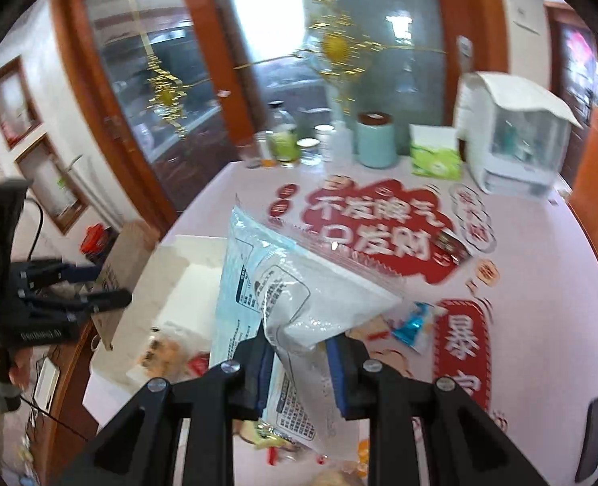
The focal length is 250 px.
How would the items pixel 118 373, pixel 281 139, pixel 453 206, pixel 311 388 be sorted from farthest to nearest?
pixel 281 139
pixel 453 206
pixel 118 373
pixel 311 388

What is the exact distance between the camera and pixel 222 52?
53.1 centimetres

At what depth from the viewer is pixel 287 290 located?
10.7 centimetres

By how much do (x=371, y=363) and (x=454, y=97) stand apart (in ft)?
2.31

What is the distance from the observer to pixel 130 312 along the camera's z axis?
0.36 metres

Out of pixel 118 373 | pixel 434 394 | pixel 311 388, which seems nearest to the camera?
pixel 434 394

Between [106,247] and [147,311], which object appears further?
[106,247]

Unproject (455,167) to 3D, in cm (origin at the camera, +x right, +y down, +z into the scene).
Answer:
(38.3, -19.0, 49.6)

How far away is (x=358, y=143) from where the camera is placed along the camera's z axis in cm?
59.5

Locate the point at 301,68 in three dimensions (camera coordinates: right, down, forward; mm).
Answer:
(7, -490, 563)

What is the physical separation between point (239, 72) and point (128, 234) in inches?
25.82

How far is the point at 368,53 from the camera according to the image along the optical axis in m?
0.48

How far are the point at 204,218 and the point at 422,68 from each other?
71.3cm

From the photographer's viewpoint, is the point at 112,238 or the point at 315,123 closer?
the point at 315,123

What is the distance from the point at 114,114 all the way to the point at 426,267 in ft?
4.30

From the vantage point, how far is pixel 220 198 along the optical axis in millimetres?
664

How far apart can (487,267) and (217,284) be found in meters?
0.50

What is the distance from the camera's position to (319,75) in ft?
1.85

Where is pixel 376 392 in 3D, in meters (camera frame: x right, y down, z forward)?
(0.025, 0.048, 0.066)

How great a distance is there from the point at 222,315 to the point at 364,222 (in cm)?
39.0

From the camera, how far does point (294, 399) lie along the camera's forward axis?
94mm

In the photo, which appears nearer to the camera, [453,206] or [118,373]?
[118,373]

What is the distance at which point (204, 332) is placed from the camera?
37.2 cm
